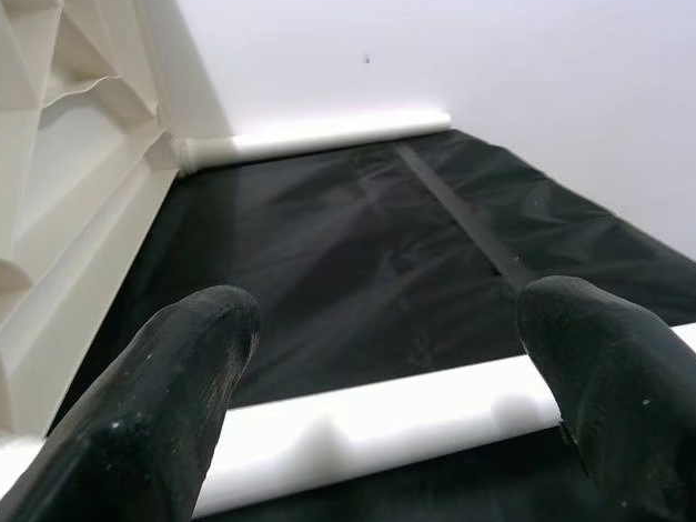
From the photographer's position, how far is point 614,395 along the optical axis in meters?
0.068

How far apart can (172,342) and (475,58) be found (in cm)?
59.2

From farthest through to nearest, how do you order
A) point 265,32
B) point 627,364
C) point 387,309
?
point 265,32
point 387,309
point 627,364

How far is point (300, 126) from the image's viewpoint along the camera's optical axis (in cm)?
59.0

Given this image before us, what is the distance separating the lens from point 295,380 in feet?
0.845

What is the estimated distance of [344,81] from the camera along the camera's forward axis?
0.558m

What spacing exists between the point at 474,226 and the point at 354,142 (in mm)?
295

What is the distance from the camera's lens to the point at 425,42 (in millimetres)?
547

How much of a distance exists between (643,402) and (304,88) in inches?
21.87

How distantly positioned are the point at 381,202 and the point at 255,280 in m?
0.176

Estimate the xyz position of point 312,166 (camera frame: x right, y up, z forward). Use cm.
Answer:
(-4.8, 12.7, 59.8)

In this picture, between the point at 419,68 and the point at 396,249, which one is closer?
the point at 396,249

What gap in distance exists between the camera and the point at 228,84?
1.806ft

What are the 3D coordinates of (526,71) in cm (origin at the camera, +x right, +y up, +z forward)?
(23.1, 24.5, 57.7)

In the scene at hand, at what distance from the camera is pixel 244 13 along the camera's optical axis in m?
0.505

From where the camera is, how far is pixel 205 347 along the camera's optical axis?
73 millimetres

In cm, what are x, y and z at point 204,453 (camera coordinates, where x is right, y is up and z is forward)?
(-2.4, -3.2, 7.5)

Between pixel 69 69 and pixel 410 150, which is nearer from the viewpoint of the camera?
pixel 69 69

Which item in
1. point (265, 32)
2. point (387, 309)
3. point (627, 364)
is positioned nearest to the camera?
point (627, 364)

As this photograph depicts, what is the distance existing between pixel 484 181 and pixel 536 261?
0.560 feet

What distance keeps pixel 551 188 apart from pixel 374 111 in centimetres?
24.3

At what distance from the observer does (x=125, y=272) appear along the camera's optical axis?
1.149 ft

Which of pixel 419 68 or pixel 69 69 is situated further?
pixel 419 68
